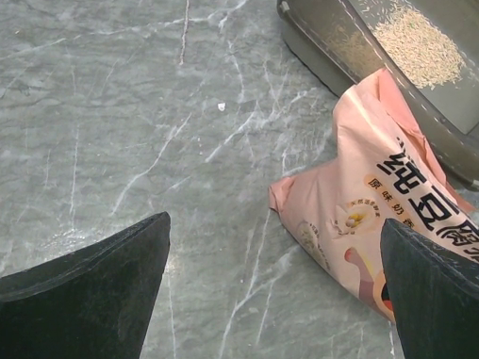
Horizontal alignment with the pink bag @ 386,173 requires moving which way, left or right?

I'm going with right.

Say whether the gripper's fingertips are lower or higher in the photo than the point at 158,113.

The gripper's fingertips are lower in the photo.

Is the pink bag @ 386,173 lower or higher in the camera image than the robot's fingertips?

In the camera image, the pink bag @ 386,173 appears higher than the robot's fingertips.

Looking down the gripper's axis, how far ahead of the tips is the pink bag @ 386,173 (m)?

0.078 m more.

